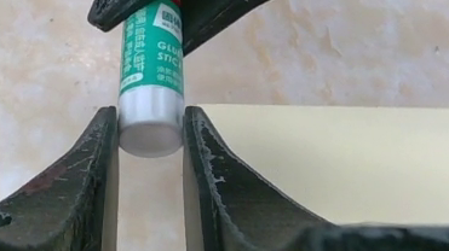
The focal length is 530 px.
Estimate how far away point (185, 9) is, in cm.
17.7
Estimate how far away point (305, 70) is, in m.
0.391
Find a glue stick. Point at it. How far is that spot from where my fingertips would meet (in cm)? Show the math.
Where the fingertips would meet: at (154, 121), depth ≈ 14.9 cm
Glue stick: at (151, 105), depth ≈ 14.2 cm
Forward = object depth - fingertip depth = 14.2 - 14.9 = -0.7 cm
Right of the fingertips ≈ -0.1 cm
Down from the fingertips ≈ -0.5 cm
Total distance = √(forward² + right² + down²) = √((-0.7)² + (-0.1)² + (-0.5)²) = 0.9 cm
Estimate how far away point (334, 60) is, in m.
0.399
